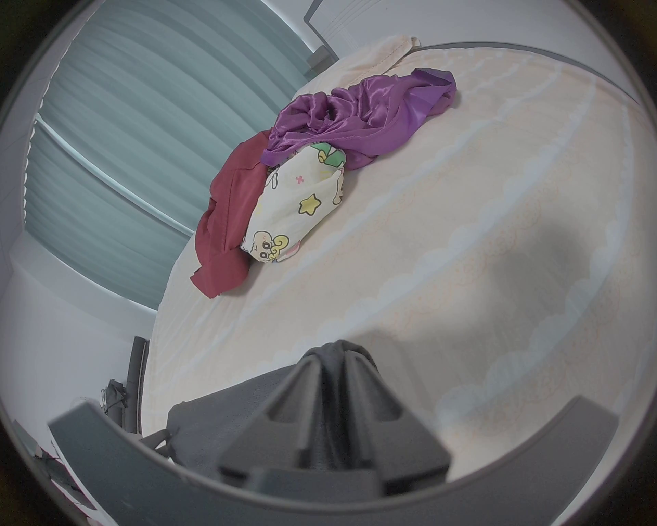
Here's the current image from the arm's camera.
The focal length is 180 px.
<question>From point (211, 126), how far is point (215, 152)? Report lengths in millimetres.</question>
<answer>197 mm.</answer>
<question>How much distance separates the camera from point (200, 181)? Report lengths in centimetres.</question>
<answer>117.6 cm.</answer>
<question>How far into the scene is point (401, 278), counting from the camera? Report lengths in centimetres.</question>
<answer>11.4 cm.</answer>
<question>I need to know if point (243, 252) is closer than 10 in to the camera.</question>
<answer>Yes.</answer>
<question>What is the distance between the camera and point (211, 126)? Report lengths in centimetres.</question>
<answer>94.0 cm.</answer>
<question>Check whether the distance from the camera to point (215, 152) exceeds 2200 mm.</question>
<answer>No.</answer>
